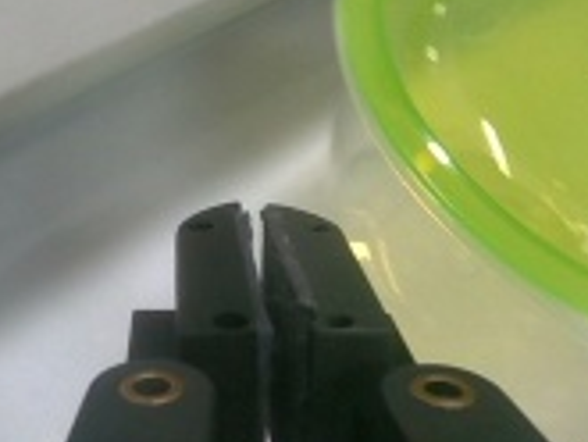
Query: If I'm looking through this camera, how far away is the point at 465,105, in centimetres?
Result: I'd say 14.3 centimetres.
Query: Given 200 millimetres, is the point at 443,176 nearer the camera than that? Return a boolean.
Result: True
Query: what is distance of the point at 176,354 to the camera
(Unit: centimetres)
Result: That's 8.5 centimetres.
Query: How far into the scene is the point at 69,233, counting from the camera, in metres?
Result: Maybe 0.163 metres.
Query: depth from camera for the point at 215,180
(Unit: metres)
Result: I'd estimate 0.184 metres.
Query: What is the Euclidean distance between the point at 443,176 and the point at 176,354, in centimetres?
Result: approx 5.0 centimetres
